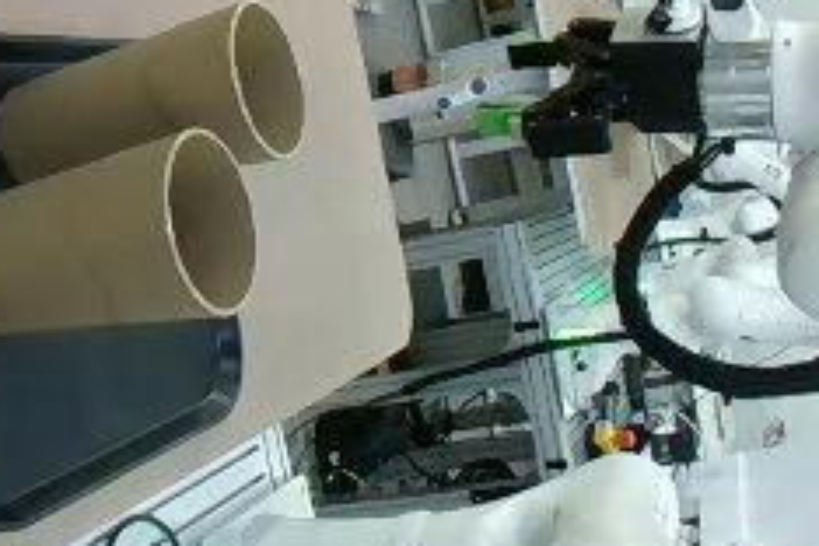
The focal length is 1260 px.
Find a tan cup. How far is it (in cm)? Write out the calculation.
Position in the image: (134, 236)
Endpoints: (60, 174), (107, 324)
Span in pixels = √((107 - 60)² + (324 - 174)²) = 157 px
True span ≈ 7.3 cm
Distance from the camera = focal length · true span / span in pixels = 1260 · 7.3 / 157 = 58.6 cm
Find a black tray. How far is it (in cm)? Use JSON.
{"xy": [33, 418], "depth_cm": 68.1}
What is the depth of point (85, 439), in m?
0.727
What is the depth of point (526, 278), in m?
2.523
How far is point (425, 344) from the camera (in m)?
2.662
